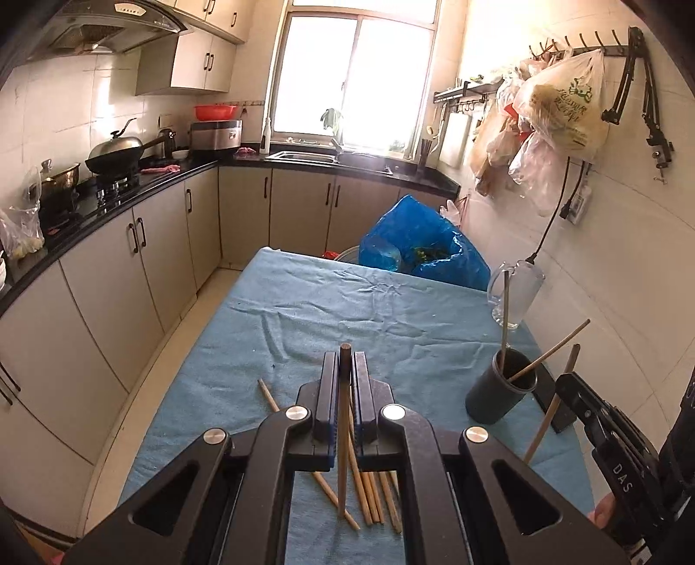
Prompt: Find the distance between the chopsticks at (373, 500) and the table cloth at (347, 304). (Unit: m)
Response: 0.364 m

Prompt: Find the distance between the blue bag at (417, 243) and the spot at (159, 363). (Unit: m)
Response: 1.314 m

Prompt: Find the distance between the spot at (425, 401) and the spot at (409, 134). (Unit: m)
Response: 1.978 m

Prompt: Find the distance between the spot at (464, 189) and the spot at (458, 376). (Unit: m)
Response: 1.232 m

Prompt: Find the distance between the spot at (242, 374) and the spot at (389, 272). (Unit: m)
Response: 0.430 m

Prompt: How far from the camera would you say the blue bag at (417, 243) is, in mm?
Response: 912 mm

